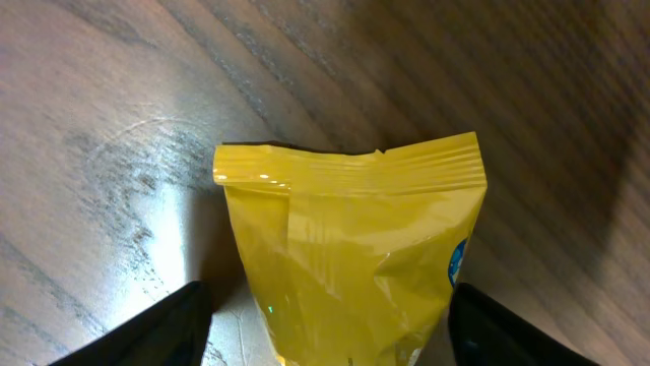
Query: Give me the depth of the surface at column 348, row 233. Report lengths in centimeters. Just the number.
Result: 7.2
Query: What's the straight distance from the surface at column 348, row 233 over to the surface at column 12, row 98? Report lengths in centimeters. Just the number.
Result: 8.8
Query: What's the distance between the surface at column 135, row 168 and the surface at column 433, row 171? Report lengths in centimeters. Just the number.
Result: 7.6
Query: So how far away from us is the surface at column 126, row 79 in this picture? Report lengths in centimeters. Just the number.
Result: 8.0
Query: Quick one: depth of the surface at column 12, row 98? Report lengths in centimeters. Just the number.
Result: 8.0
